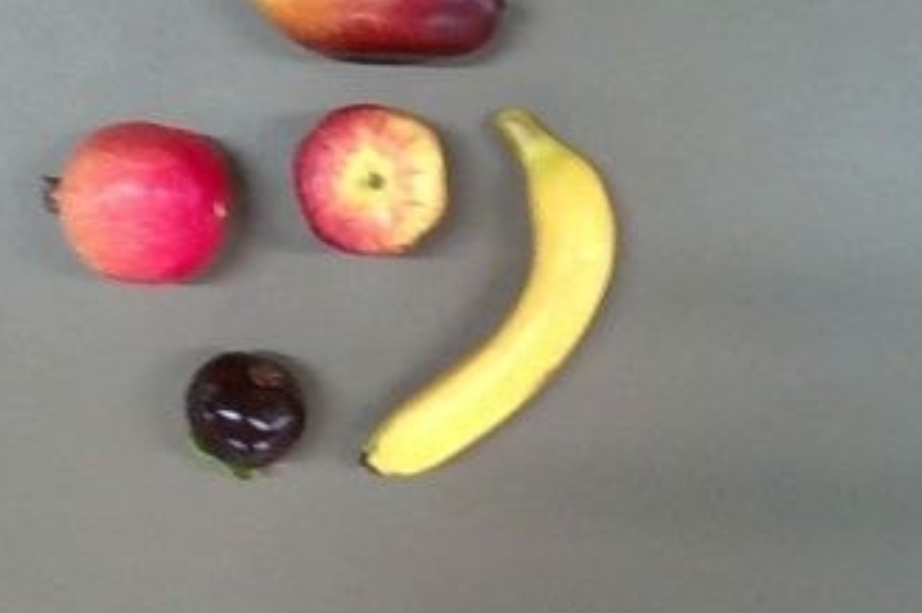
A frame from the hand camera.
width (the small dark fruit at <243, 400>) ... 2.3 inches.
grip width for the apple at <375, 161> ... 2.6 inches.
